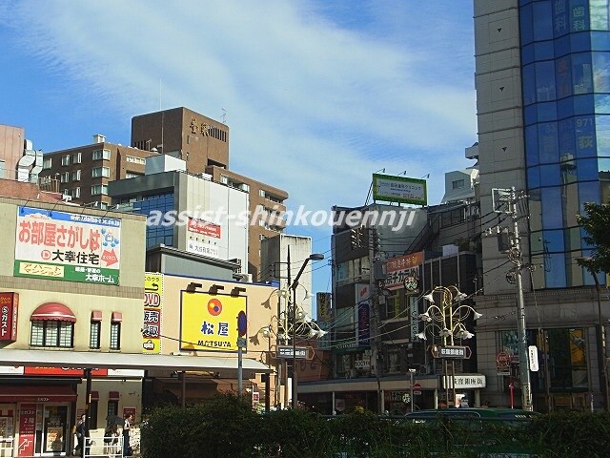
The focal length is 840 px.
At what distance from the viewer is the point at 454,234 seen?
234ft

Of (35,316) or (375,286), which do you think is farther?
(375,286)

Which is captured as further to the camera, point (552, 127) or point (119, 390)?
point (552, 127)

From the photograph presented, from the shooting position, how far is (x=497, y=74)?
192 feet

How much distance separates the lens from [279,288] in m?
51.2

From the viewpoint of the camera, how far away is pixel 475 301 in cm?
5744

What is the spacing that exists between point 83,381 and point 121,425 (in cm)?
344

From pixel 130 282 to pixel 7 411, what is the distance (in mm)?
8566

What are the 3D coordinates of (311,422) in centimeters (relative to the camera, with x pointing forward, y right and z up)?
(1441, 11, -330)

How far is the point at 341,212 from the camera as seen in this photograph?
259 ft

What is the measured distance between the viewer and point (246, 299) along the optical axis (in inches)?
1948

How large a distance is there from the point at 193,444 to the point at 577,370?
131 ft

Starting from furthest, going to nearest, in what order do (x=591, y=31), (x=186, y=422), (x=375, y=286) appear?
(x=375, y=286)
(x=591, y=31)
(x=186, y=422)

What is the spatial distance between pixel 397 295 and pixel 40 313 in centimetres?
3366

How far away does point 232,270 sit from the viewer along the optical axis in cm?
6141

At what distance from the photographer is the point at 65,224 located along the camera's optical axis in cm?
4038

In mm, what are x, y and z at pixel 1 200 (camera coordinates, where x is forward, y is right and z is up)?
(39031, -14058, 1302)

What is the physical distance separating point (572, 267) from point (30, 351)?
109 ft

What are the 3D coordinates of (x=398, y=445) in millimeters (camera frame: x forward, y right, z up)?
(12820, 1428, -3284)

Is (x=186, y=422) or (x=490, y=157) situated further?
(x=490, y=157)

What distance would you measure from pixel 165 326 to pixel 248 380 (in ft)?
20.0

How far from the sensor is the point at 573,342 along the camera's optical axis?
51.9 meters

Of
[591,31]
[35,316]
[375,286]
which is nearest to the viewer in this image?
[35,316]
